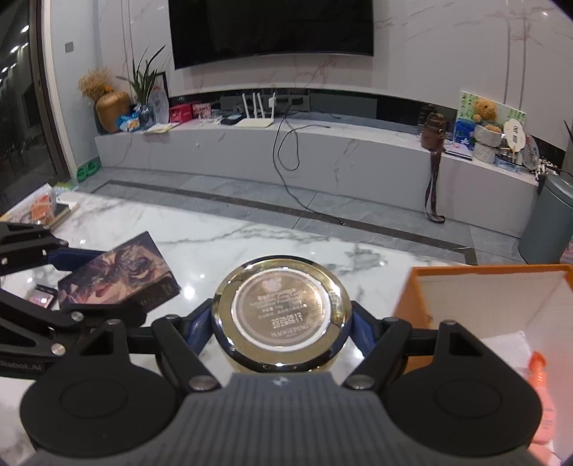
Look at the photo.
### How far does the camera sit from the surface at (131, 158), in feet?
About 5.9 feet

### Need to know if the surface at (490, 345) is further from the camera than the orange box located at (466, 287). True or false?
True

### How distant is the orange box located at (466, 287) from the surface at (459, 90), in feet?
About 4.2 feet

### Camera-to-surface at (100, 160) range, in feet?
About 6.6 feet

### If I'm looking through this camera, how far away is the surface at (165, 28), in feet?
About 4.2 feet

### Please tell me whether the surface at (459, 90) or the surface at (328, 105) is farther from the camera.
The surface at (328, 105)

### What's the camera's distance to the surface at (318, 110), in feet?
About 4.5 feet

